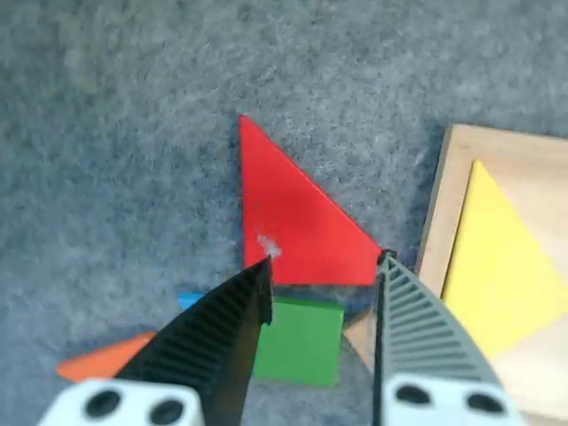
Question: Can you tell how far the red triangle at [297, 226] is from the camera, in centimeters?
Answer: 15.6 centimeters.

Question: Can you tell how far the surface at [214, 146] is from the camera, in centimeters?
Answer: 16.4 centimeters.

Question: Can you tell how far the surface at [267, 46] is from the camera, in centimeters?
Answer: 15.7 centimeters.

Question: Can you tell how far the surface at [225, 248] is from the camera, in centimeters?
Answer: 17.0 centimeters.

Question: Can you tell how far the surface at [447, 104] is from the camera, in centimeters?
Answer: 15.3 centimeters.

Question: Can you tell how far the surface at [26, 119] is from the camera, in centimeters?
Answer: 17.1 centimeters.

